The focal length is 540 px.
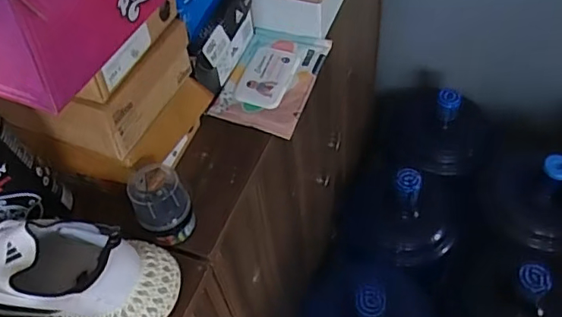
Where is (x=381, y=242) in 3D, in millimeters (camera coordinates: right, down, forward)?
(217, 182, 1166)

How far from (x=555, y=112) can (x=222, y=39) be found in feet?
2.955

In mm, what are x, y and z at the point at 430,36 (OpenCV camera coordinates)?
(373, -304, 1344)

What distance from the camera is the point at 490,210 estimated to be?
3.626 ft

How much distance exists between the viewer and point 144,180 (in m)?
0.521

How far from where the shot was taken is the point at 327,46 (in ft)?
2.373

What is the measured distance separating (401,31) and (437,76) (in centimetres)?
14.5

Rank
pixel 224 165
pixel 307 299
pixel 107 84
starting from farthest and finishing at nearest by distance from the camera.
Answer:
pixel 307 299
pixel 224 165
pixel 107 84

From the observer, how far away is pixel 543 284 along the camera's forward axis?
3.032 feet

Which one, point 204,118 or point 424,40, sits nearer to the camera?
point 204,118

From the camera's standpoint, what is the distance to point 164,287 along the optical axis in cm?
50.5

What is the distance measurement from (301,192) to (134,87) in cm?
42.7

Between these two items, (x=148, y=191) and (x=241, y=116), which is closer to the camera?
(x=148, y=191)

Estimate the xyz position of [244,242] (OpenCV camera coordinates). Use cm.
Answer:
(-4.5, 10.3, 66.5)

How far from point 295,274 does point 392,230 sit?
283 millimetres

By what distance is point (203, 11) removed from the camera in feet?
2.028

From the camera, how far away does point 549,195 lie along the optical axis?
1.162 m

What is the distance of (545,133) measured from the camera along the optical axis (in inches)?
47.40

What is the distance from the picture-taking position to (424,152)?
1.286m

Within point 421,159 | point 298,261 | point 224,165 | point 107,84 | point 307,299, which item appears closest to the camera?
point 107,84

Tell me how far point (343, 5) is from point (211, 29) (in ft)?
0.888

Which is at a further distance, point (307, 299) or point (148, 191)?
point (307, 299)

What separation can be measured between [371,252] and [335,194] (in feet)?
0.472
